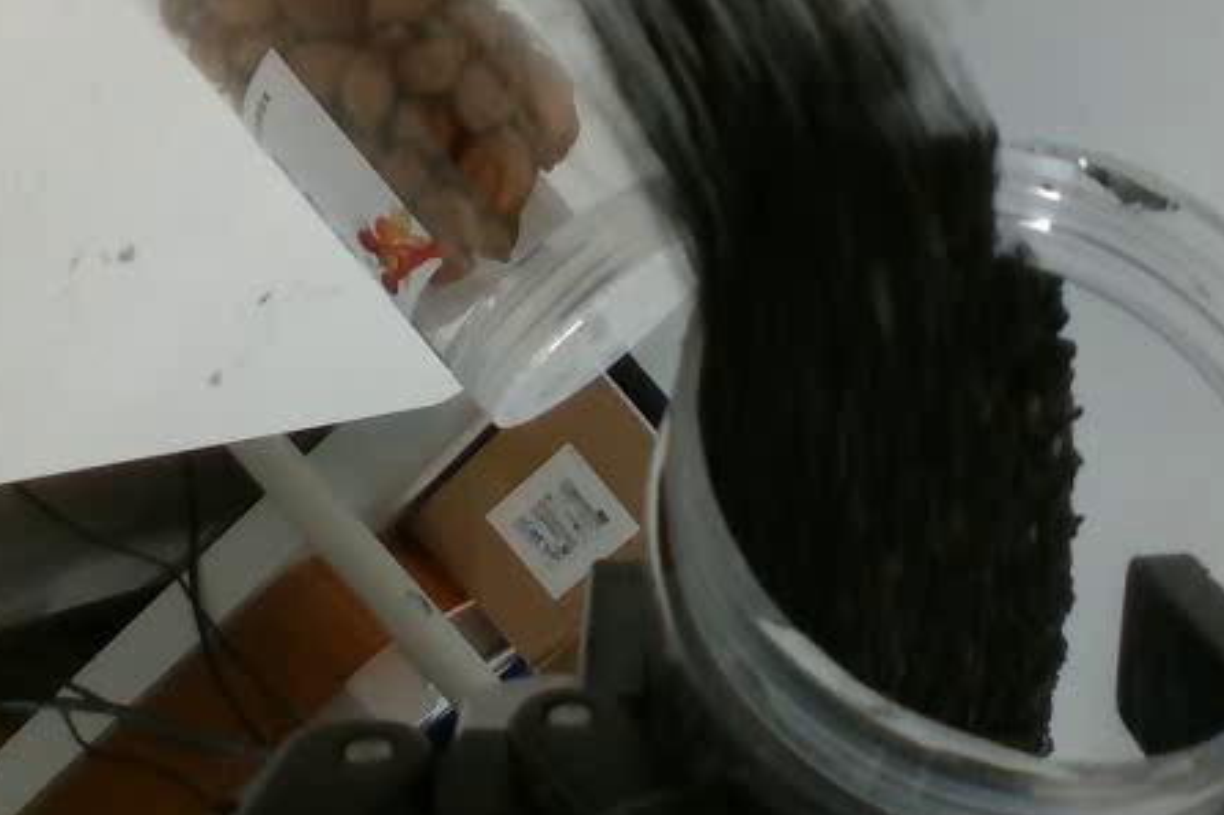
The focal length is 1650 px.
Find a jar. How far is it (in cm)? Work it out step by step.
Position in the image: (374, 64)
Edge pixels: (317, 208), (532, 34)
Apparent size = √((532 - 317)² + (208 - 34)²) = 277 px
Real size ≈ 6.0 cm
Distance = focal length × real size / apparent size = 1650 × 6.0 / 277 = 35.7 cm
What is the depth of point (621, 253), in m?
0.339
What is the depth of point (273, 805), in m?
0.129
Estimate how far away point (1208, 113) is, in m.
0.912
